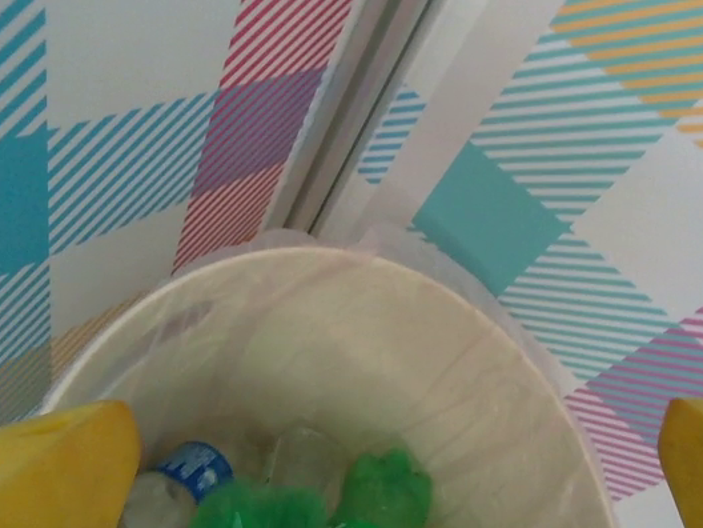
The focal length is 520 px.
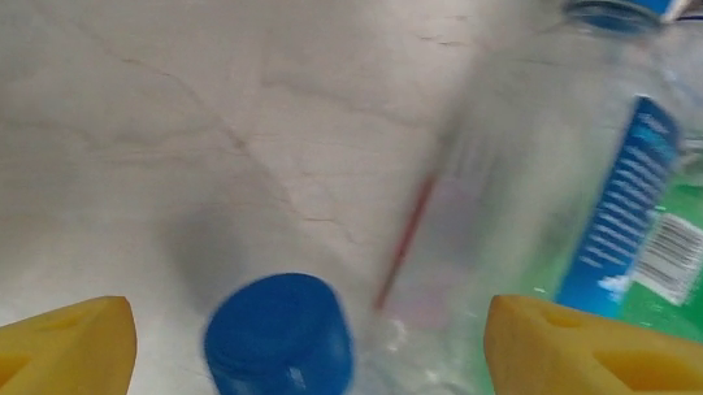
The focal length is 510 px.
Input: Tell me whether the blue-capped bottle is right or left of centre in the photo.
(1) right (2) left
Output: 1
